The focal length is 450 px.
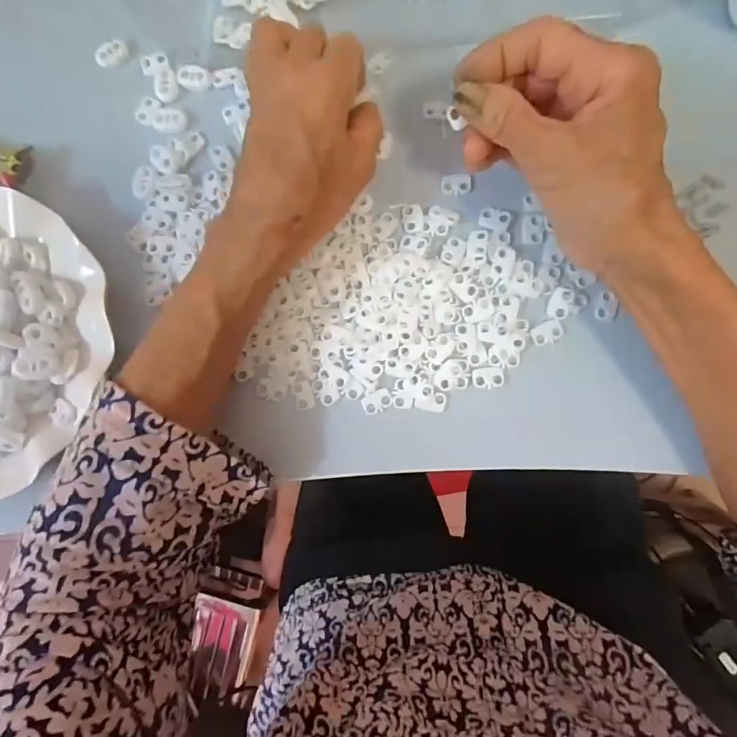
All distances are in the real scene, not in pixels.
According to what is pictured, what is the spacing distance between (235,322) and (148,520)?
0.11 metres

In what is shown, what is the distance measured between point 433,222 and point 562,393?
0.13 m

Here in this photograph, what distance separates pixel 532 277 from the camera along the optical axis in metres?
0.27

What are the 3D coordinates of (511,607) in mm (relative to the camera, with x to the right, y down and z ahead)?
(108, 181, 342)

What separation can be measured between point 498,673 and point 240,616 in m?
0.65

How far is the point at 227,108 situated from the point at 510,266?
21.0 centimetres

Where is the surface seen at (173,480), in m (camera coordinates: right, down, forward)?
(-0.097, 0.056, 0.226)

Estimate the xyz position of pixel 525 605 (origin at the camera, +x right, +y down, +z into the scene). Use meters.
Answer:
(0.119, 0.180, 0.341)

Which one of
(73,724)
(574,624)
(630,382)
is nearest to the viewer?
(73,724)

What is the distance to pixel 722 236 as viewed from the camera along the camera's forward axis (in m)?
0.26

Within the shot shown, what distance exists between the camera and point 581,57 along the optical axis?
0.20 metres

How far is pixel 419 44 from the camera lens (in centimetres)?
32.0

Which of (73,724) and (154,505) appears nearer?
(73,724)

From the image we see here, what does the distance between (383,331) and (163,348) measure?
120mm

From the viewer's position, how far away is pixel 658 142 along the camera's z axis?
0.19 meters

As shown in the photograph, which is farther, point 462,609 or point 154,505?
point 462,609

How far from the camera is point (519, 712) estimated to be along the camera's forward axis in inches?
10.86

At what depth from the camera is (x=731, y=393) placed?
8.13 inches

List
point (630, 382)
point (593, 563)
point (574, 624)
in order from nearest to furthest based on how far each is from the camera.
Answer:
point (630, 382)
point (574, 624)
point (593, 563)

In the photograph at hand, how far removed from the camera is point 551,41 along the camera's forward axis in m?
0.20

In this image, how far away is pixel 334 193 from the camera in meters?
0.23

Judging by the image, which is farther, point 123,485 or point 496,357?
point 496,357

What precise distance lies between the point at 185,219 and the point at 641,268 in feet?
0.85
